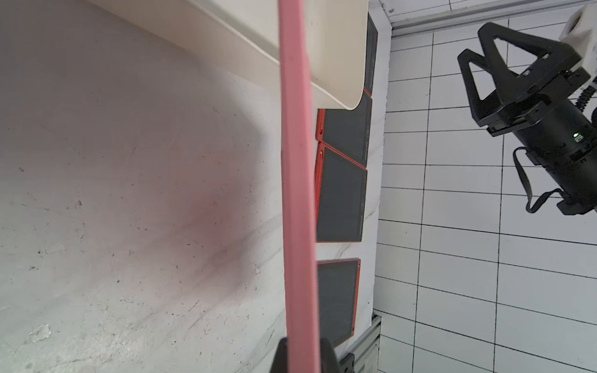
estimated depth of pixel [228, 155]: 31.7cm
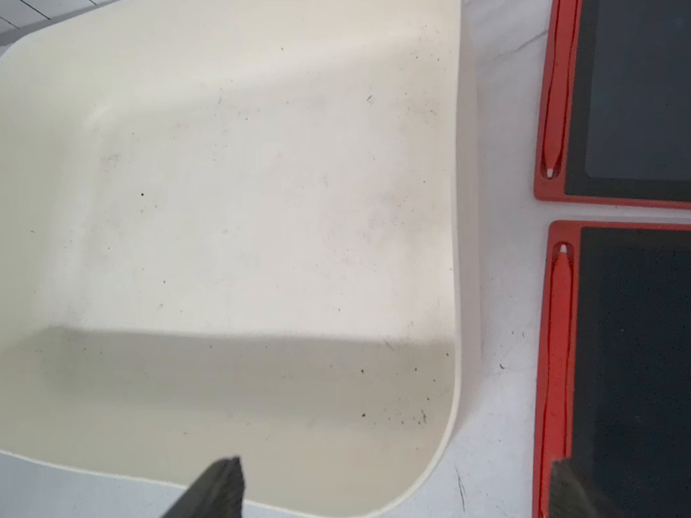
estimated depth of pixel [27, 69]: 36.0cm
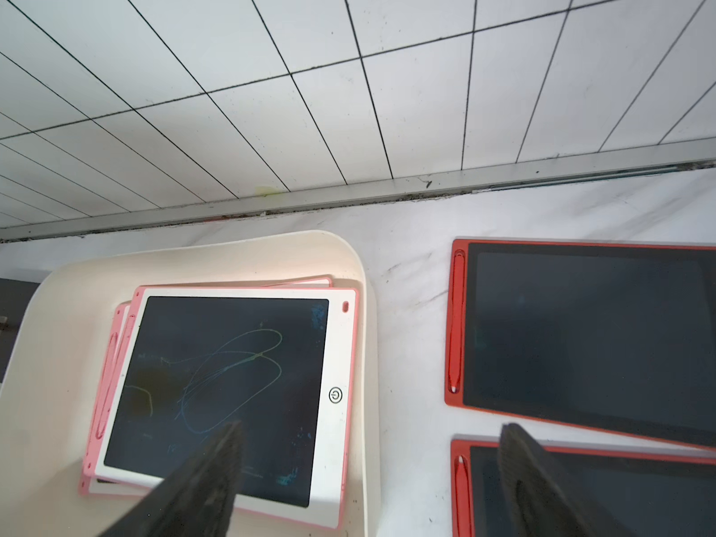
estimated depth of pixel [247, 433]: 28.1cm
